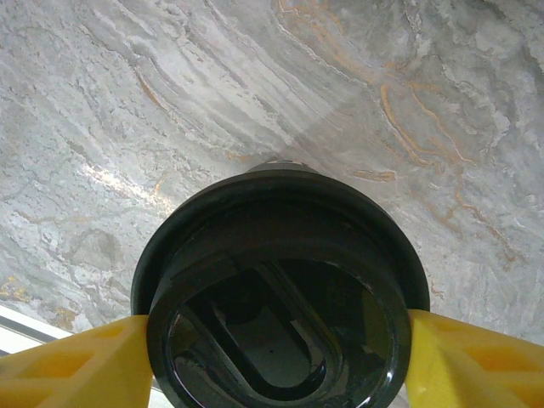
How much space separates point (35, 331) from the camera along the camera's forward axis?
0.238 metres

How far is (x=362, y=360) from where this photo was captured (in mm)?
86

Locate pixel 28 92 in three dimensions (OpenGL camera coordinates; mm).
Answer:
(-140, 64, -188)

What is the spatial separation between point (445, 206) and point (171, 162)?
0.167 meters

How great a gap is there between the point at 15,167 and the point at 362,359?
0.223m

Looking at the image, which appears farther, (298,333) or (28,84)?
(28,84)

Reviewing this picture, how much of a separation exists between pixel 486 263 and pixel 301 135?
5.63 inches

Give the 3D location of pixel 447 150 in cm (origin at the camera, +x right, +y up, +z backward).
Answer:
(10.0, 3.1, -18.9)

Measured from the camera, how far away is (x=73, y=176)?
20.2cm

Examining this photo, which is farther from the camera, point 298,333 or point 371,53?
point 371,53

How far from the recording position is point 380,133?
18.8 cm

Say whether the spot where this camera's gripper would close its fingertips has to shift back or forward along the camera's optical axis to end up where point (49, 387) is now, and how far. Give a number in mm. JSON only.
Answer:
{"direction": "back", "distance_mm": 35}

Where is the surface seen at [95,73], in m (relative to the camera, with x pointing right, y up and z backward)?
(-0.099, 0.073, -0.183)

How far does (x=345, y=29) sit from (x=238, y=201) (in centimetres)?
13.3

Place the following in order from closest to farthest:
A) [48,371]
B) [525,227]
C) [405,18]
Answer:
[48,371], [405,18], [525,227]

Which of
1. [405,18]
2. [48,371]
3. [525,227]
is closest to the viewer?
[48,371]

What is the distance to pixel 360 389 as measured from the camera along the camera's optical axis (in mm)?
89

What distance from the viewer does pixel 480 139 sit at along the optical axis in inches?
7.34

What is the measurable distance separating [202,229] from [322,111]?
0.402 feet

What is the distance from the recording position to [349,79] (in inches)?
7.07

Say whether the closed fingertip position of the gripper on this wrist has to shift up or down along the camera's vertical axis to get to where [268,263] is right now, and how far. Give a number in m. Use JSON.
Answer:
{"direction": "up", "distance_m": 0.022}

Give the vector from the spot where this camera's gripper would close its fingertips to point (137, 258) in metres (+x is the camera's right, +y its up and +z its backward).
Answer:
(-0.090, 0.000, -0.123)

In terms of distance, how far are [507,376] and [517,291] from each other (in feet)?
0.640

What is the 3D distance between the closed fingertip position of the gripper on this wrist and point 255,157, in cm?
11.9

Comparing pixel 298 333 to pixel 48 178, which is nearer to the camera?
pixel 298 333

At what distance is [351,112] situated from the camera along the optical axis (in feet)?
0.606

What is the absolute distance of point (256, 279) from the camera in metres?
0.078
